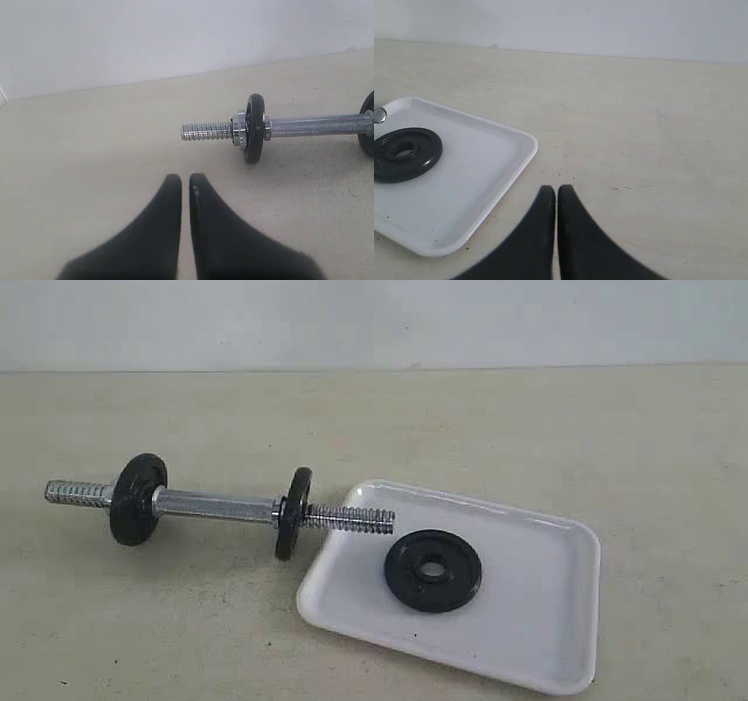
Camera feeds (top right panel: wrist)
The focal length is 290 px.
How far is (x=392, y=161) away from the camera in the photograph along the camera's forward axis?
0.35 meters

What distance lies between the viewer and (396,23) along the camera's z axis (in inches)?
27.08

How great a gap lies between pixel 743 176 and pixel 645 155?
12.1 centimetres

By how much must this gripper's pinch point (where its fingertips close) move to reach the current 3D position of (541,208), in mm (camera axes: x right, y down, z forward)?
(-5, -5, -26)

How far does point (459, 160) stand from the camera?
37.5cm

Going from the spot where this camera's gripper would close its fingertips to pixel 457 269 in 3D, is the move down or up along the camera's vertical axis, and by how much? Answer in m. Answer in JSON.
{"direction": "down", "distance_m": 0.097}

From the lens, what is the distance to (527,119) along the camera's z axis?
454mm

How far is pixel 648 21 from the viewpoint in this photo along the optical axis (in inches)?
24.07

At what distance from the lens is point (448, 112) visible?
0.45m

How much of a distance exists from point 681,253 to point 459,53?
1.921 feet

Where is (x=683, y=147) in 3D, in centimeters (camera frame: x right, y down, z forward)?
(17.6, 2.9, 41.1)

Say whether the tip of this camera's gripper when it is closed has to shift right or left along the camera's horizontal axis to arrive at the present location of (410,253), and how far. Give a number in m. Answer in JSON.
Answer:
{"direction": "left", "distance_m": 0.140}

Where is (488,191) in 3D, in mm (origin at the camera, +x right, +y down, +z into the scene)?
(-83, 75, 337)

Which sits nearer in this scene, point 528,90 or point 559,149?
point 559,149

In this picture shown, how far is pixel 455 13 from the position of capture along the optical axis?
656mm

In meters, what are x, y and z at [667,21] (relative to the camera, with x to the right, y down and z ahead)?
(0.224, -0.222, 0.606)

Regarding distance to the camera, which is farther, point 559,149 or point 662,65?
point 662,65

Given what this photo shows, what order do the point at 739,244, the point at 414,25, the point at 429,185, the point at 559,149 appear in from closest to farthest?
the point at 739,244 → the point at 429,185 → the point at 559,149 → the point at 414,25

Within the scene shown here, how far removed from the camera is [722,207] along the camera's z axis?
0.33 m

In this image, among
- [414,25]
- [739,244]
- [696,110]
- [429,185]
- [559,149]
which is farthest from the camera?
[414,25]

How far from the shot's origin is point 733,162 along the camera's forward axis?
0.39m

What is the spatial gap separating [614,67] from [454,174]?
1.341 ft

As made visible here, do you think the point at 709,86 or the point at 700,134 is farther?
the point at 709,86

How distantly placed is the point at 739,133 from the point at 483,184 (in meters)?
0.38

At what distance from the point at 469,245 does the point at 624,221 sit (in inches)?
6.30

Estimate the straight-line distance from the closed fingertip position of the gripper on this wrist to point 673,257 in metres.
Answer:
0.21

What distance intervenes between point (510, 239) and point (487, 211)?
0.25 m
